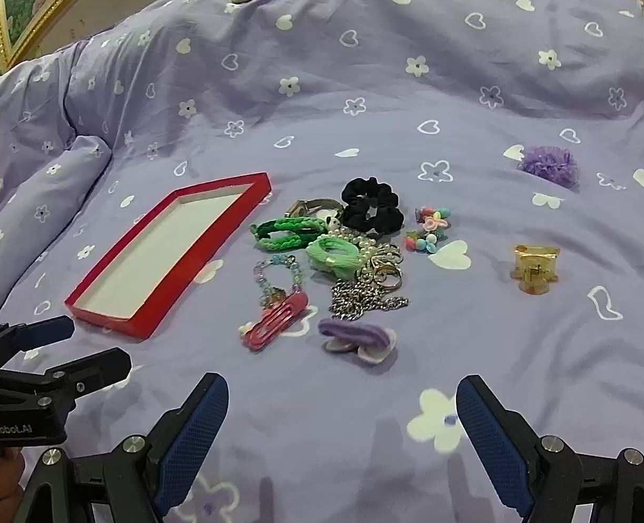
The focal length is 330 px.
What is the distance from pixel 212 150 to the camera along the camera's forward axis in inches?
23.83

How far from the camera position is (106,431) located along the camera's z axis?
17.7 centimetres

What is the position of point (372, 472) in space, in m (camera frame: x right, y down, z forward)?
(0.024, 0.103, 0.134)

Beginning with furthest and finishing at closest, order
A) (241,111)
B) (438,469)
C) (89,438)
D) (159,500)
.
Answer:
(241,111) > (89,438) > (438,469) > (159,500)

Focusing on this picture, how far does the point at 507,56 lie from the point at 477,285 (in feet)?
1.494

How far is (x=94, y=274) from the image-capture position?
1.319 feet

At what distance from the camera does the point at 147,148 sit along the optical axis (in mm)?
687

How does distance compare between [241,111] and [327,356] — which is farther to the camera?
[241,111]

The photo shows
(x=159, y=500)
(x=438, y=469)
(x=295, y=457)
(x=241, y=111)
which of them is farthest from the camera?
(x=241, y=111)

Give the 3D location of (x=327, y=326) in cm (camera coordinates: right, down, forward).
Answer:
(0.4, 4.1, 20.4)

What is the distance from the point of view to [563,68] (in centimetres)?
36.4

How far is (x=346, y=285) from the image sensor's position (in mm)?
268

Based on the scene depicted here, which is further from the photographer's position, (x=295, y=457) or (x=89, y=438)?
(x=89, y=438)

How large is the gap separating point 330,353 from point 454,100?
0.494 metres

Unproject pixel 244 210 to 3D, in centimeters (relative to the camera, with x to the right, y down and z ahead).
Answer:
(-10.2, -6.7, 41.6)

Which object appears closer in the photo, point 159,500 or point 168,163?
point 159,500

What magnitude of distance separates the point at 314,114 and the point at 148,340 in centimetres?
48.2

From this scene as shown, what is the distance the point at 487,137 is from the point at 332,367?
417mm

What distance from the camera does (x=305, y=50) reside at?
55.4 centimetres

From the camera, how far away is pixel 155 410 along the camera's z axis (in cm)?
18.9

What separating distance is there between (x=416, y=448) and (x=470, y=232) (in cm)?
20.5

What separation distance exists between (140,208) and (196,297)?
0.378 meters

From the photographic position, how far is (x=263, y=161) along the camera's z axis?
526 millimetres
